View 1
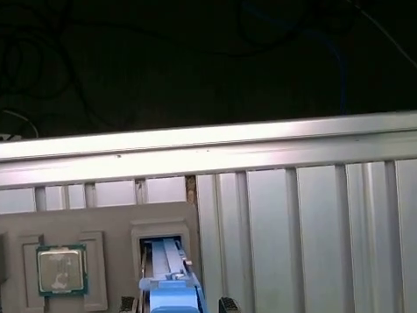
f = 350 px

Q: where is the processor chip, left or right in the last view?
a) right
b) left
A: b
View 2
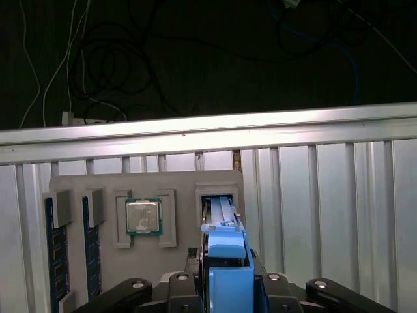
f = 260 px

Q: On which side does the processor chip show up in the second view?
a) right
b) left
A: b
